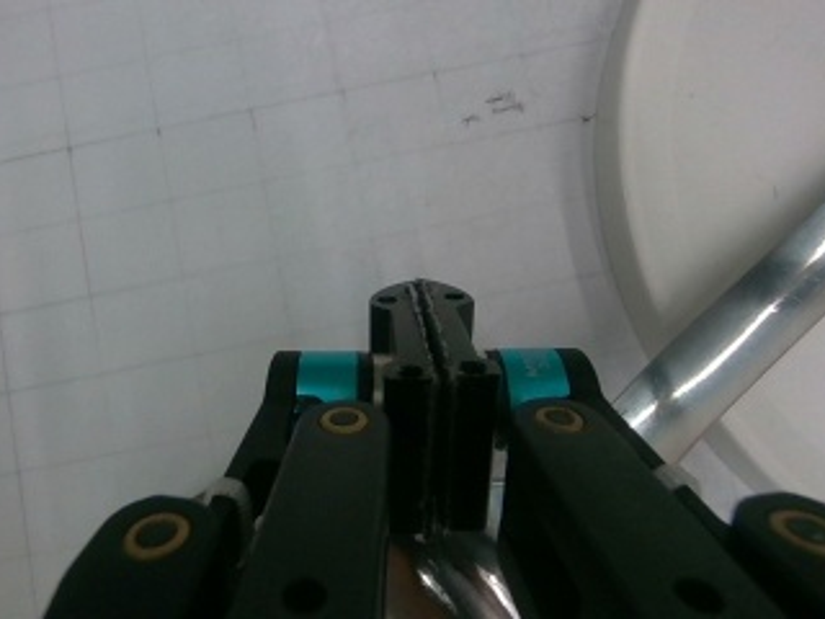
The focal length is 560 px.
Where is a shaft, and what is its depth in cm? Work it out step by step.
Location: (764, 321)
Opposite edges: (755, 267), (811, 324)
Size in pixels = sqrt((811 - 755)^2 + (324 - 267)^2) = 80 px
Actual size ≈ 1.7 cm
Depth = focal length * actual size / size in pixels = 560 * 1.7 / 80 = 11.9 cm
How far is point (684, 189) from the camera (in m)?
0.126
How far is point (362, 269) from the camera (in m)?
0.138
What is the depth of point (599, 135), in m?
0.137
